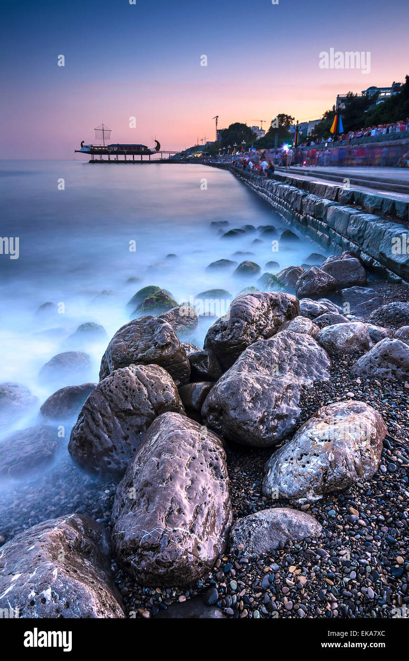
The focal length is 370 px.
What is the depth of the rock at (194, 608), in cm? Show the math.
Opposite edges: (154, 616), (226, 616)
Actual span: about 34.2 cm
Span in the image = 226 - 154 = 72 px
Depth = focal length * actual span / span in the image = 370 * 34.2 / 72 = 175.8 cm
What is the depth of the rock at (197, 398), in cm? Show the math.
Opposite edges: (178, 388), (211, 388)
Actual span: about 29.6 cm
Span in the image = 211 - 178 = 33 px
Depth = focal length * actual span / span in the image = 370 * 29.6 / 33 = 331.9 cm
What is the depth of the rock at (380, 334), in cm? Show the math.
Opposite edges: (364, 324), (393, 332)
Actual span: about 30.7 cm
Span in the image = sqrt((393 - 364)^2 + (332 - 324)^2) = 30 px
Depth = focal length * actual span / span in the image = 370 * 30.7 / 30 = 378.6 cm
